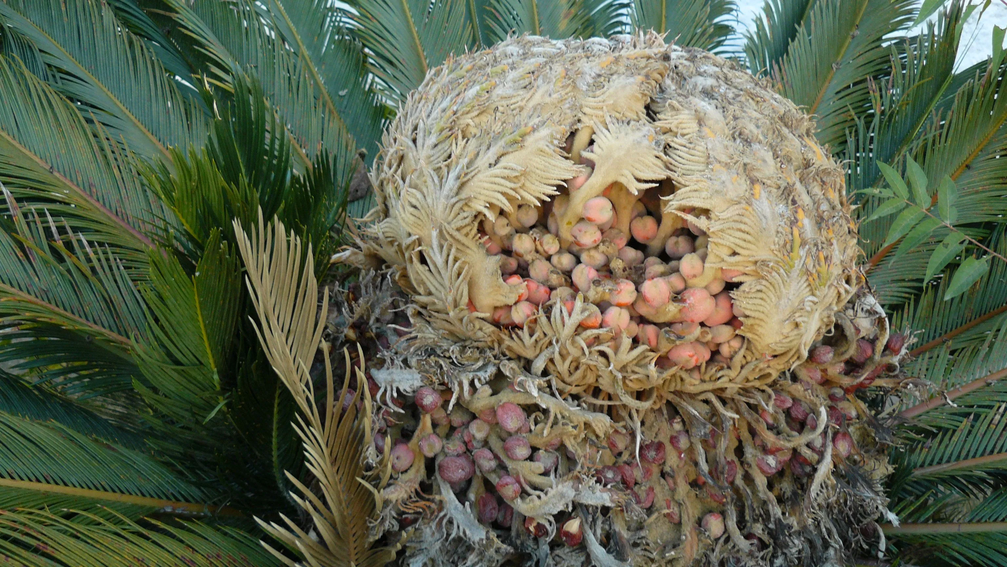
Operator: What is the depth value of the cluster of seeds located at <618, 268>? A rough figure will do.
Robot: 34 inches
Operator: The spot at <686, 82> — depth? A rough figure will do.
Robot: 37 inches
Operator: What depth does the camera see the spot at <636, 91> at? A rough figure will do.
Robot: 35 inches
Operator: How far is the spot at <522, 70> from me, looking through this camera? A rough figure will do.
Robot: 37 inches
Operator: Depth to the spot at <614, 271>, please. A rough figure will do.
Robot: 35 inches
